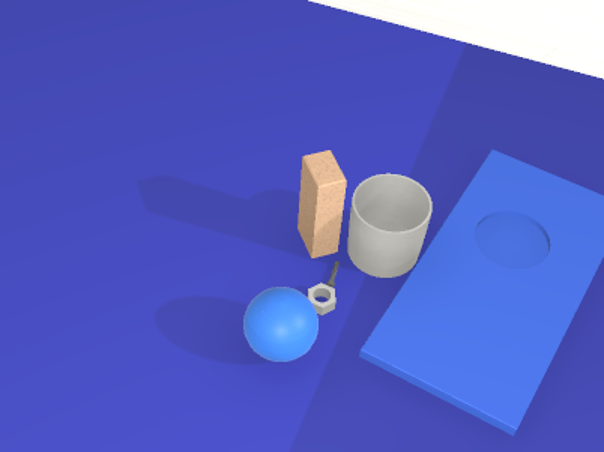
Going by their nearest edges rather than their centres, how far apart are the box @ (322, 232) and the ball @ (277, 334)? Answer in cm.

4.6

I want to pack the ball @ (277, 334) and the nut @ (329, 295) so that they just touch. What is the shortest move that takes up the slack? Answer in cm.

1.2

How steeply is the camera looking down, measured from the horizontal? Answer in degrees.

50

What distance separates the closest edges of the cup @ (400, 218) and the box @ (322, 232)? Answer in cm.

0.6

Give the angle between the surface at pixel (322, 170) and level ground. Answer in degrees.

1

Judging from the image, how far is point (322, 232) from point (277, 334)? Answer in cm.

8.7

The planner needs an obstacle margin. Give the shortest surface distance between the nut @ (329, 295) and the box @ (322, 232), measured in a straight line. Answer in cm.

2.5

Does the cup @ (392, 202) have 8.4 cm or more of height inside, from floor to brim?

no

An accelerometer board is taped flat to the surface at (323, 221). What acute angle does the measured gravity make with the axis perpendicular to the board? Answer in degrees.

90

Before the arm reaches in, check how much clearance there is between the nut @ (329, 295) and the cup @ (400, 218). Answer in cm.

2.7

